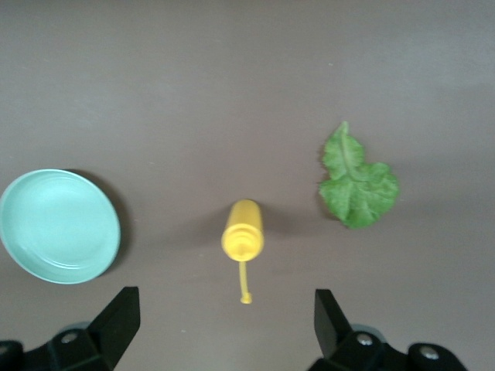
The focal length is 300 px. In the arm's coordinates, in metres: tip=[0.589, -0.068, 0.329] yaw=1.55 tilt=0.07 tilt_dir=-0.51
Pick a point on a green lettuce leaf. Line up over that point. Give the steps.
Green lettuce leaf: at (360, 192)
Going straight down, the gripper lands at: (247, 187)
Offset right in the picture ≈ 0.180 m
Offset up in the picture ≈ -0.007 m
Picture right, in the arm's axes = (cos(yaw), sin(yaw)) = (cos(1.55), sin(1.55)) = (0.021, 1.000)
Picture up, in the arm's axes = (-sin(yaw), cos(yaw)) = (-1.000, 0.021)
Move = offset right × picture right + offset up × picture up = 0.180 × (0.021, 1.000) + (-0.007) × (-1.000, 0.021) = (0.011, 0.180) m
Target = tip + move = (0.589, -0.068) + (0.011, 0.180) = (0.600, 0.112) m
Distance to move = √(0.011² + 0.180²) = 0.180 m
Lined up to begin with (within 0.02 m)? 0.180 ≥ 0.02, so no
